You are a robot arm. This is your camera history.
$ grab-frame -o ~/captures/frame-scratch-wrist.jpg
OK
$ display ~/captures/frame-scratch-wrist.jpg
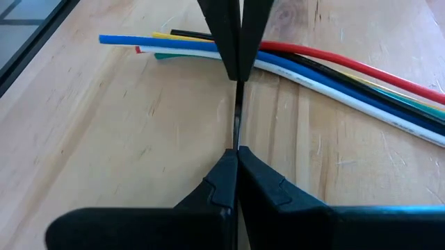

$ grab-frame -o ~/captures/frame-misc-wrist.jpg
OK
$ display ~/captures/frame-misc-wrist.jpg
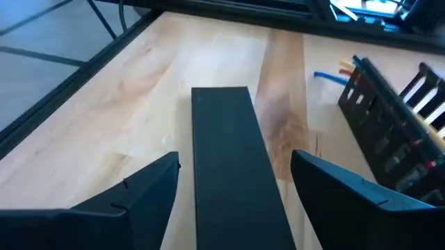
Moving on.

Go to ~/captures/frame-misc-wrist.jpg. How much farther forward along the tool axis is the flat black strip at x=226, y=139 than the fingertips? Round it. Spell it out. four centimetres
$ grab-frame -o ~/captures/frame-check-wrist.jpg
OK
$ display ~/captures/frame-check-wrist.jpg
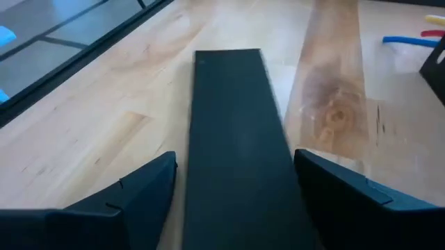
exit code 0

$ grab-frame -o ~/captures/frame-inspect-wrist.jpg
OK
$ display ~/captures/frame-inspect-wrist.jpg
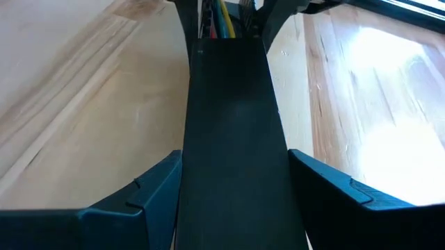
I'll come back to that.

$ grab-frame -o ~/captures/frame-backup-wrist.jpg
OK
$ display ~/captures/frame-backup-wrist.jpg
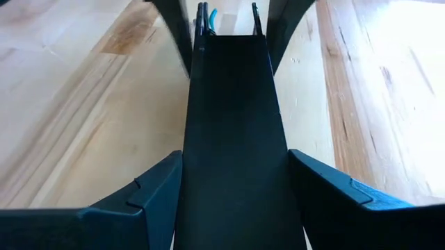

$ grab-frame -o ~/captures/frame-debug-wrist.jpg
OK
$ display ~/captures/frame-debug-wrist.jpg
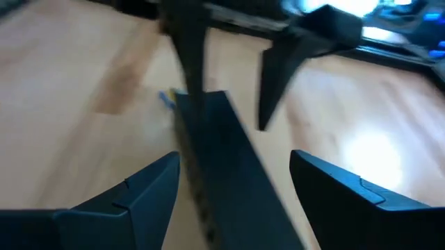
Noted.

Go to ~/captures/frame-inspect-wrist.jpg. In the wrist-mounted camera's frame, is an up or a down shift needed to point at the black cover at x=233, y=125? up
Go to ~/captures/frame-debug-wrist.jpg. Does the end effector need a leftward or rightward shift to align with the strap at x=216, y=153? left
